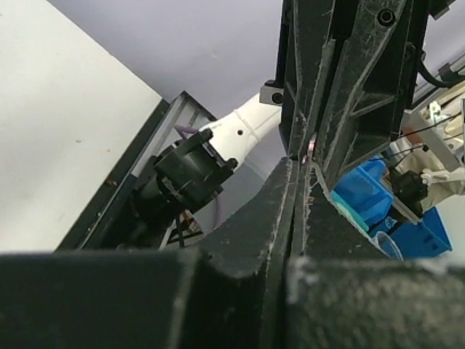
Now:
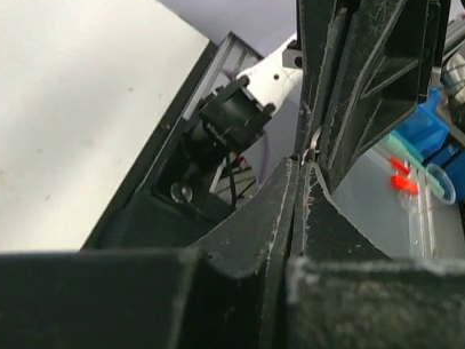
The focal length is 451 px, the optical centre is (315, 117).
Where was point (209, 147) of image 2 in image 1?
[161, 204]
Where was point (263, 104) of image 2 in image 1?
[225, 159]
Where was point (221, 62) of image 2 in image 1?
[172, 121]
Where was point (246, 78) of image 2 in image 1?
[209, 131]
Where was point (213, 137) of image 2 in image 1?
[167, 193]
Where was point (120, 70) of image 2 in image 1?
[68, 120]
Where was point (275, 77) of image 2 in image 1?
[239, 132]
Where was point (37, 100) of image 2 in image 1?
out of view
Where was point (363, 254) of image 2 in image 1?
on the gripper
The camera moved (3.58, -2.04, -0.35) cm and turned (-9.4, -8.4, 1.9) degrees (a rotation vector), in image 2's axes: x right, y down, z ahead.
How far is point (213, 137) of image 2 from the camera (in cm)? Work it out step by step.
Same point in image 1: (167, 193)
Lens distortion: small
With the camera's turn undone = (167, 193) rotated by (9.4, 8.4, -1.9) degrees = (240, 120)
Parallax in x = 240 - 213 = 27 px
Pixels from centre = 240 - 315 = -75 px
Depth = (focal length * move right - pixels from centre * move ahead) / parallax = (451 * 3.58 - (-75) * (-0.35)) / 27 = (1614.58 - 26.25) / 27 = 1588.33 / 27 = 58.8 cm
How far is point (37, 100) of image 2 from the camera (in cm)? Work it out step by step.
Same point in image 1: out of view, so can't triangulate
Estimated depth ~ 52.5 cm
